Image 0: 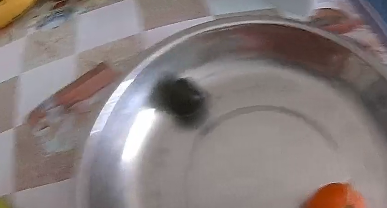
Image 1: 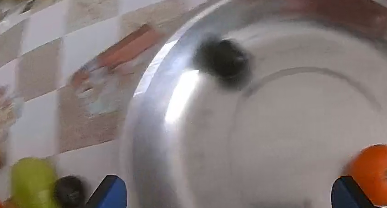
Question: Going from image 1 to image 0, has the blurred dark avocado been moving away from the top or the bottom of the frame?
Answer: the top

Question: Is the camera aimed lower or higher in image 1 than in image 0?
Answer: lower

